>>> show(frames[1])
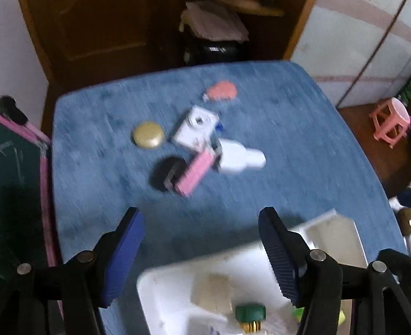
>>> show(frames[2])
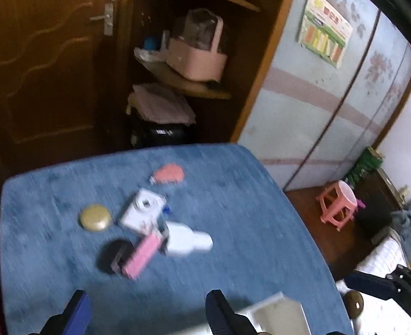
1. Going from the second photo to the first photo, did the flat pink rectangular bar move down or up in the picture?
up
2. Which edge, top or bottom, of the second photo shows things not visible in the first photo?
top
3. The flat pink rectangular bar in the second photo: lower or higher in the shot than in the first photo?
lower
